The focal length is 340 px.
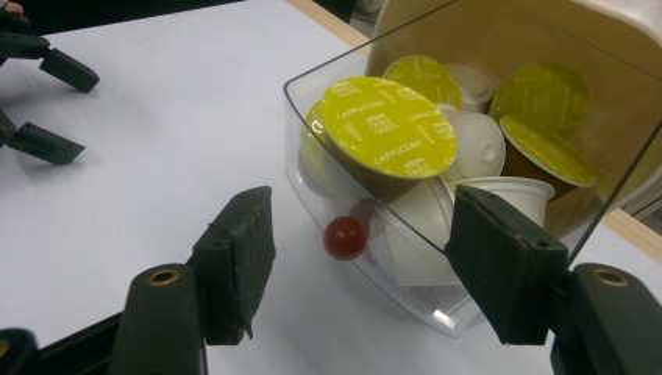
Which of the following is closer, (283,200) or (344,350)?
(344,350)

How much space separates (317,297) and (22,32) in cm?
32.5

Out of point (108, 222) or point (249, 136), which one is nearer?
point (108, 222)

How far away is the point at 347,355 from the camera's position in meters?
0.23

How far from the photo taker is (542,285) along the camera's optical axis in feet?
0.23

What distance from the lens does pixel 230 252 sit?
6.9 cm

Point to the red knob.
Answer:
(345, 238)

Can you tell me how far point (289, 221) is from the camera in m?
0.28

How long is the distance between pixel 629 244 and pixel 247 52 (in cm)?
47.6

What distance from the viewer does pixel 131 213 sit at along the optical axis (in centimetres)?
25.7

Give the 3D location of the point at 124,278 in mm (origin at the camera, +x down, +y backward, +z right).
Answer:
(62, -227, -139)

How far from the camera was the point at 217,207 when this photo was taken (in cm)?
27.6

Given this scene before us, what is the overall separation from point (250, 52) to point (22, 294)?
327 mm

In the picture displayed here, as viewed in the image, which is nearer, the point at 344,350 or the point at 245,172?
the point at 344,350

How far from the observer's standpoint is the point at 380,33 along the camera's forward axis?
173 millimetres

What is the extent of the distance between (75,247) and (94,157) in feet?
0.28

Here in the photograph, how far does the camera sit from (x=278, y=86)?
1.272ft

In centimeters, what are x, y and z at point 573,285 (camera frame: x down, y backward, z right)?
(1.9, -6.6, 4.8)
